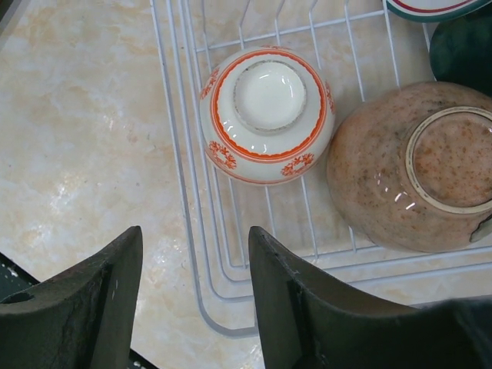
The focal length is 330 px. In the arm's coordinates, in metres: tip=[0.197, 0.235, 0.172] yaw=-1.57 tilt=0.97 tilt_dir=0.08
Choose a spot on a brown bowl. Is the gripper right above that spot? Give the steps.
Brown bowl: at (427, 163)
Spot straight below the gripper: (219, 225)
Gap right in the picture ≈ 0.135 m
Gap up in the picture ≈ 0.041 m
Picture right, in the arm's axes = (cos(yaw), sin(yaw)) = (cos(-1.57), sin(-1.57)) = (0.001, -1.000)
Picture up, in the arm's axes = (-sin(yaw), cos(yaw)) = (1.000, 0.001)
Move = gap right × picture right + gap up × picture up = 0.135 × (0.001, -1.000) + 0.041 × (1.000, 0.001) = (0.041, -0.135) m
New position = tip + move = (0.197, 0.235) + (0.041, -0.135) = (0.238, 0.100) m
Length of the move = √(0.041² + (-0.135)²) = 0.141 m
Lined up (within 0.02 m)? 0.141 ≥ 0.02, so no
